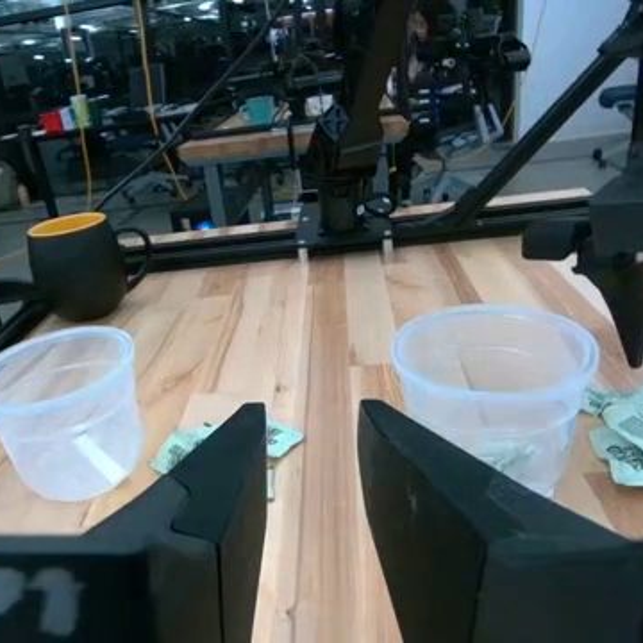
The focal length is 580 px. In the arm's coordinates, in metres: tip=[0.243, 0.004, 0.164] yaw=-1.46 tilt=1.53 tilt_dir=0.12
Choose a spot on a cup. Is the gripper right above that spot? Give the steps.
Cup: pixel (493, 363)
Going straight down, the gripper lands: below the picture
Offset right in the picture ≈ 0.107 m
Offset up in the picture ≈ 0.202 m
Picture right, in the arm's axes = (cos(yaw), sin(yaw)) = (cos(-1.46), sin(-1.46)) = (0.111, -0.994)
Picture up, in the arm's axes = (-sin(yaw), cos(yaw)) = (0.994, 0.111)
Move = offset right × picture right + offset up × picture up = 0.107 × (0.111, -0.994) + 0.202 × (0.994, 0.111) = (0.213, -0.084) m
Target = tip + move = (0.243, 0.004) + (0.213, -0.084) = (0.456, -0.080) m
Distance to move = √(0.213² + (-0.084)²) = 0.229 m
Lined up (within 0.02 m)? 0.229 ≥ 0.02, so no
